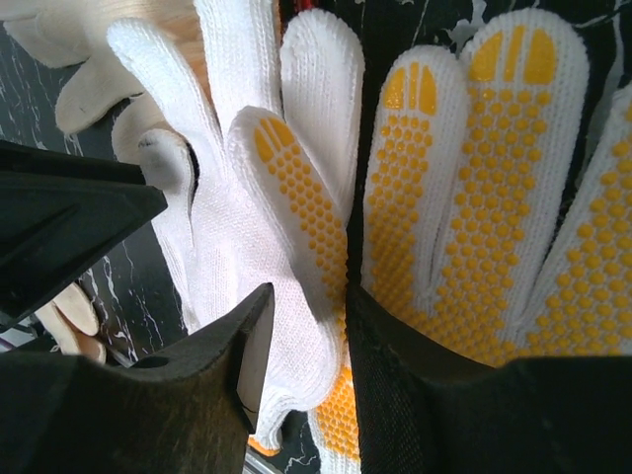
Q: Is the spot at pixel x=36, y=16 at a shallower depth than the spot at pixel x=461, y=340?
A. No B. Yes
A: A
Q: How far from the camera would you say the spot at pixel x=570, y=105 is (inches)? Roughly is fine.
A: 4 inches
Q: Which sits further from the lens, the spot at pixel x=209, y=26 or the spot at pixel x=420, y=374?
A. the spot at pixel x=209, y=26 B. the spot at pixel x=420, y=374
A: A
Q: What's the straight distance from the spot at pixel x=570, y=105 over to the spot at pixel x=209, y=26?
A. 5 inches B. 10 inches C. 20 inches
A: A
Q: How far does the camera sit from the spot at pixel x=537, y=292?
A. 20 inches B. 7 inches C. 4 inches D. 12 inches
A: C
Q: How far away from the viewer does the spot at pixel x=580, y=183 sit?
A. 4 inches B. 2 inches C. 8 inches
A: A
Q: Using depth, how far is the spot at pixel x=537, y=292 from the spot at pixel x=461, y=340 (inches)? Roughly is fine.
A: 1 inch
